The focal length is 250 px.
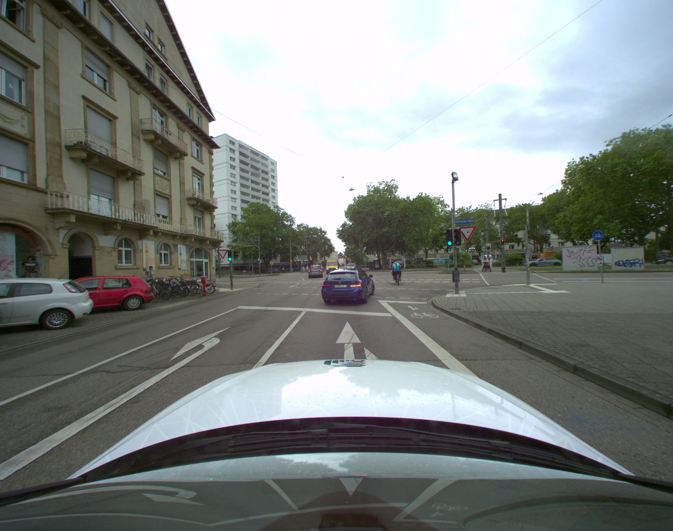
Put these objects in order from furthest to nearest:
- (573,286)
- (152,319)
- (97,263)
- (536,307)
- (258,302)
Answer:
(97,263), (573,286), (258,302), (152,319), (536,307)

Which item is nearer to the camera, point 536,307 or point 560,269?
point 536,307

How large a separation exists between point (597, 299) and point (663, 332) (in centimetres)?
438

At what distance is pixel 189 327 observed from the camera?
23.5ft

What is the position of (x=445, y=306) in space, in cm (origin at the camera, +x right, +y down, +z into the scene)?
(347, 138, 836)

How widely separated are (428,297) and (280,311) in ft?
22.3

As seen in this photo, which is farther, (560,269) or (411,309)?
(560,269)

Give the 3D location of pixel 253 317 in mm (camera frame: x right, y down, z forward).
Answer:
(-2826, 1695, 8094)

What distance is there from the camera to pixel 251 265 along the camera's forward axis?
77.2 metres

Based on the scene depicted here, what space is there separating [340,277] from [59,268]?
14352mm

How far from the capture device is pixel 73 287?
25.9 feet

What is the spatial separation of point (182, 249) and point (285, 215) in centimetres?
5627

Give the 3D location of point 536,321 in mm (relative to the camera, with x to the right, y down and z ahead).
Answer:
(4443, 1284, 5721)

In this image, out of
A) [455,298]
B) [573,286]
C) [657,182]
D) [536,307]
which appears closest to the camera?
[536,307]

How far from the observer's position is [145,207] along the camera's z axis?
721 inches

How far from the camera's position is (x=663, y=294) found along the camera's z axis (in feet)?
27.0

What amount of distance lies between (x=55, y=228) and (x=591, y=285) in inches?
1056

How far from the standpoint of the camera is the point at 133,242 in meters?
17.4

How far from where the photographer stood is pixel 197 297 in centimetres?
1462

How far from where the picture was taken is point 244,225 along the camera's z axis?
76.1 meters

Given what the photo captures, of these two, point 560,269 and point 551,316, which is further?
point 560,269

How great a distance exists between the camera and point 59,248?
42.0 feet

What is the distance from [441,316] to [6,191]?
721 inches
